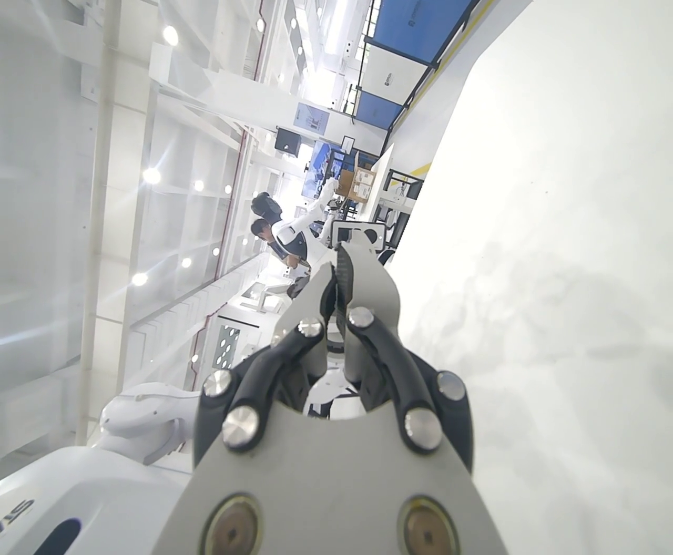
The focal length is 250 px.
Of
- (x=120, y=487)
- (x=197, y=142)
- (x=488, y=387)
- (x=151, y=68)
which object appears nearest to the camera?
(x=488, y=387)

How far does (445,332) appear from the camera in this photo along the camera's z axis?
0.323m

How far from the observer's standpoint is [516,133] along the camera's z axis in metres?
0.302

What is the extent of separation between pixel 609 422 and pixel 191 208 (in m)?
5.987

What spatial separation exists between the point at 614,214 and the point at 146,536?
0.553 m

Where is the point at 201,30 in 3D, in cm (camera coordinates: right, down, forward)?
(-259.2, -435.7, 432.7)

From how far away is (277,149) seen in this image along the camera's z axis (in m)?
5.167

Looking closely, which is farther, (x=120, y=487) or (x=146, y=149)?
(x=146, y=149)

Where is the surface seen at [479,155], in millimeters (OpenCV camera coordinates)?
(217, -173, 372)

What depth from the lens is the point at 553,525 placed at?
147 millimetres

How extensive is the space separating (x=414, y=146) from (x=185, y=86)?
13.058ft

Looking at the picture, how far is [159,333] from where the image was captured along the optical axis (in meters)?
4.750

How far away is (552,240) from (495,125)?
234 mm

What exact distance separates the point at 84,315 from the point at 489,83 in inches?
220.47

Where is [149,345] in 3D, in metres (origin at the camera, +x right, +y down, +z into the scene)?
(-3.822, 1.580, 4.655)

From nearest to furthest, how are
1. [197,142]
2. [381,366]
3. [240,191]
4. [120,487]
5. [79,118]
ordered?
[381,366] < [120,487] < [79,118] < [197,142] < [240,191]

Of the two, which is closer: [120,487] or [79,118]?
[120,487]

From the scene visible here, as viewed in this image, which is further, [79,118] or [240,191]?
[240,191]

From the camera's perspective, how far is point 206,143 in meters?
4.887

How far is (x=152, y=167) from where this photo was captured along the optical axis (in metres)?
3.964

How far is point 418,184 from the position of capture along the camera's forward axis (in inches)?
77.84

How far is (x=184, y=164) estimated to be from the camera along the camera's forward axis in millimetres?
4498

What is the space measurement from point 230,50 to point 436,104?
510.9 cm
